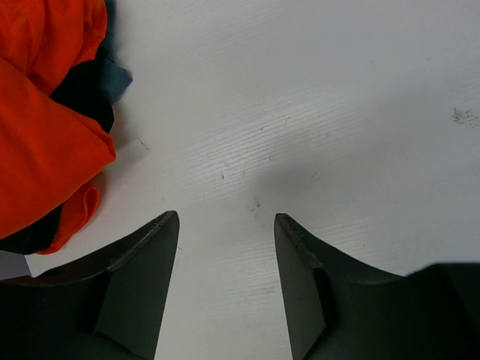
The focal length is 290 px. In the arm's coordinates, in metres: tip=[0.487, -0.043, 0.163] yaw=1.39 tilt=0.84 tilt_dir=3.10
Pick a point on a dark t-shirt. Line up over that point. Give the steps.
Dark t-shirt: pixel (87, 93)
Where the gripper would land: (254, 194)
Gap right in the image ≈ -0.147 m
Gap up in the image ≈ 0.092 m
Image right, in the arm's axes = (cos(yaw), sin(yaw)) = (cos(1.39), sin(1.39)) = (0.180, 0.984)
Image up, in the arm's axes = (-sin(yaw), cos(yaw)) = (-0.984, 0.180)
Move = gap right × image right + gap up × image up = -0.147 × (0.180, 0.984) + 0.092 × (-0.984, 0.180) = (-0.117, -0.128) m
Goal = tip + move = (0.487, -0.043) + (-0.117, -0.128) = (0.370, -0.171) m
Distance to move = √((-0.117)² + (-0.128)²) = 0.173 m
Lined up before the move (within 0.02 m)? 0.173 ≥ 0.02, so no
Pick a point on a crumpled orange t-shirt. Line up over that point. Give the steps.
Crumpled orange t-shirt: pixel (37, 135)
Where the gripper would land: (254, 194)
Gap right in the image ≈ -0.151 m
Gap up in the image ≈ 0.049 m
Image right, in the arm's axes = (cos(yaw), sin(yaw)) = (cos(1.39), sin(1.39)) = (0.180, 0.984)
Image up, in the arm's axes = (-sin(yaw), cos(yaw)) = (-0.984, 0.180)
Move = gap right × image right + gap up × image up = -0.151 × (0.180, 0.984) + 0.049 × (-0.984, 0.180) = (-0.075, -0.140) m
Goal = tip + move = (0.487, -0.043) + (-0.075, -0.140) = (0.412, -0.183) m
Distance to move = √((-0.075)² + (-0.140)²) = 0.159 m
Lined up before the move (within 0.02 m)? 0.159 ≥ 0.02, so no
